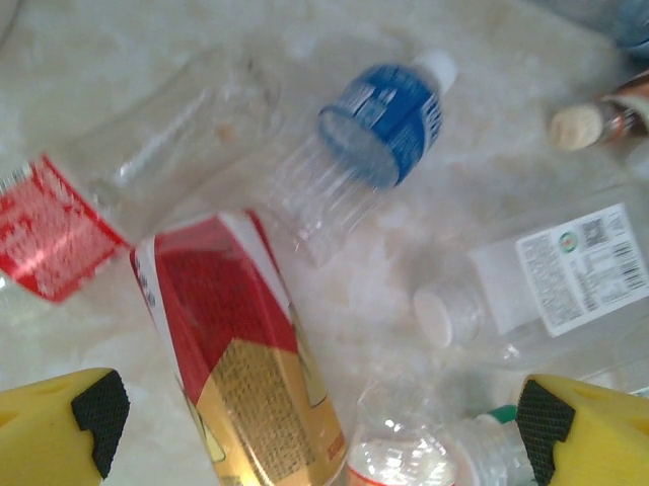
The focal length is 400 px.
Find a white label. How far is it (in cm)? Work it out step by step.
Location: (584, 267)
Edge pixels: (568, 222), (601, 316)
Span in the image = sqrt((601 - 568)**2 + (316 - 222)**2) = 100 px
Real span ~ 6.0 cm
Distance = focal length * real span / span in the image = 400 * 6.0 / 100 = 24.0 cm
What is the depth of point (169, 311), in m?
0.179
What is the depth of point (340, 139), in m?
0.248
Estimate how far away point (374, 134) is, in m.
0.217
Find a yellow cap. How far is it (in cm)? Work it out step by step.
Location: (578, 126)
Edge pixels: (570, 108), (584, 147)
Span in the image = sqrt((584 - 570)**2 + (147 - 108)**2) = 41 px
Real span ~ 3.1 cm
Distance = focal length * real span / span in the image = 400 * 3.1 / 41 = 30.2 cm
